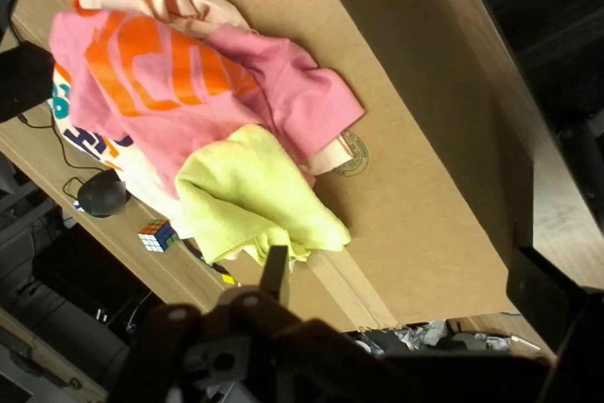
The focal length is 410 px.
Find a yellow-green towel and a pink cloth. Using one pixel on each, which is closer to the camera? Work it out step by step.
Yellow-green towel: pixel (252, 207), depth ~ 36.7 cm
Pink cloth: pixel (165, 94), depth ~ 30.1 cm
Depths: 30.1 < 36.7
Closer to the camera: pink cloth
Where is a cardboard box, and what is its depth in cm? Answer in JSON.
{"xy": [429, 196], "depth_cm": 37.0}
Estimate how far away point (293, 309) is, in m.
0.576
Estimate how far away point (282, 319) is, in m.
0.105
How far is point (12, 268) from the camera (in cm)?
273.6
